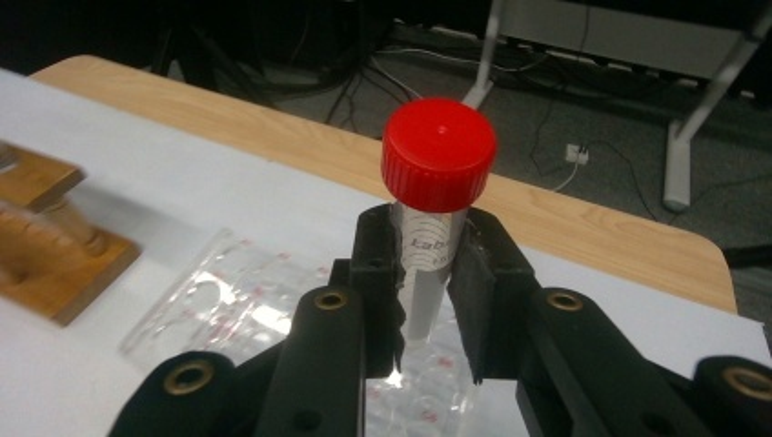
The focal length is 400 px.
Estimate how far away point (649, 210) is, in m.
1.197
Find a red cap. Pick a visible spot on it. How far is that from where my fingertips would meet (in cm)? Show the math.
Where the fingertips would meet: at (416, 241), depth ≈ 11.2 cm
Red cap: at (437, 135), depth ≈ 6.0 cm
Forward = object depth − fingertip depth = 6.0 − 11.2 = -5.2 cm
Right of the fingertips ≈ -0.1 cm
Down from the fingertips ≈ -1.9 cm
Straight-line distance = √(forward² + right² + down²) = √((-5.2)² + (-0.1)² + (-1.9)²) = 5.5 cm
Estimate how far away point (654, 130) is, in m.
1.485
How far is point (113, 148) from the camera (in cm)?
38.3
